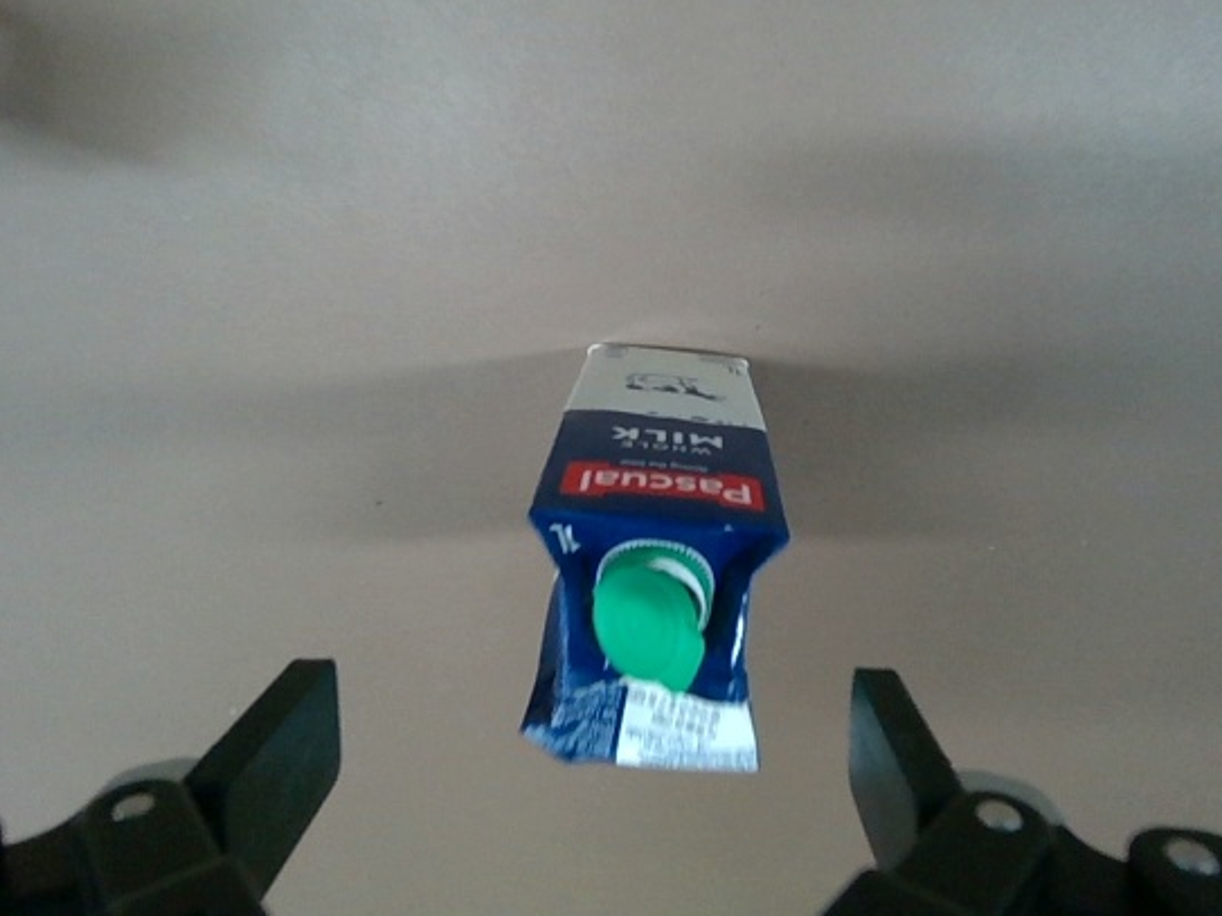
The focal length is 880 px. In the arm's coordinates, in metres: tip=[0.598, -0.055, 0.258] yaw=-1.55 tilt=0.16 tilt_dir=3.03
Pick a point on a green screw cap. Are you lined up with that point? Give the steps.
Green screw cap: pixel (656, 584)
Going straight down, the gripper lands at: (613, 580)
Error right in the image ≈ 0.010 m
Error up in the image ≈ 0.000 m
Image right, in the arm's axes = (cos(yaw), sin(yaw)) = (cos(-1.55), sin(-1.55)) = (0.021, -1.000)
Image up, in the arm's axes = (-sin(yaw), cos(yaw)) = (1.000, 0.021)
Move = error right * image right + error up * image up = 0.010 * (0.021, -1.000) + 0.000 * (1.000, 0.021) = (0.000, -0.010) m
New position = tip + move = (0.598, -0.055) + (0.000, -0.010) = (0.598, -0.065) m
Length of the move = sqrt(0.000^2 + (-0.010)^2) = 0.010 m
Lined up (within 0.02 m)? 0.010 < 0.02, so yes
